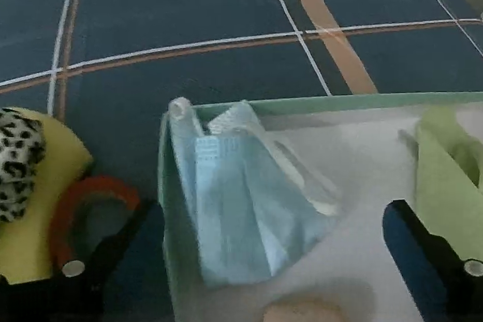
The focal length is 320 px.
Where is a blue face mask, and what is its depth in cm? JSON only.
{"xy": [242, 207], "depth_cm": 14.8}
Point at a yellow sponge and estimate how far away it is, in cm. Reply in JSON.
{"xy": [65, 161], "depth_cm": 14.3}
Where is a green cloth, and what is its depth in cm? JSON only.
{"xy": [453, 192], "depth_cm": 17.9}
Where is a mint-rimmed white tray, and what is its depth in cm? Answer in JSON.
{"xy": [164, 177], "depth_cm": 15.0}
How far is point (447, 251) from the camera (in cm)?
7.5
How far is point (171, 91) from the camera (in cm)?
21.2
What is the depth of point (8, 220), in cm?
9.7
